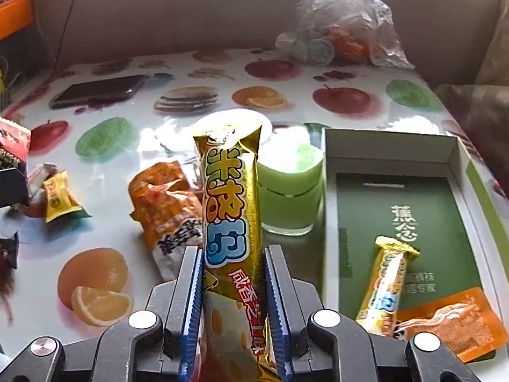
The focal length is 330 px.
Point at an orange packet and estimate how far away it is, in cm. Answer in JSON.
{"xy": [462, 319], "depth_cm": 16.8}
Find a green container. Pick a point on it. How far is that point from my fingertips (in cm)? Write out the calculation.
Where the fingertips would meet: pixel (231, 260), depth ≈ 12.9 cm
Green container: pixel (289, 166), depth ≈ 23.1 cm
Forward = object depth − fingertip depth = 23.1 − 12.9 = 10.2 cm
Right of the fingertips ≈ 4.1 cm
Down from the fingertips ≈ -3.9 cm
Distance = √(forward² + right² + down²) = √(10.2² + 4.1² + (-3.9)²) = 11.7 cm
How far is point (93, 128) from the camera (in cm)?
44.0
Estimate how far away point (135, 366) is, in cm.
6.3
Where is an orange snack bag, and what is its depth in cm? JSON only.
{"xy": [166, 207], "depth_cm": 26.0}
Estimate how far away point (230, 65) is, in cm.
56.5
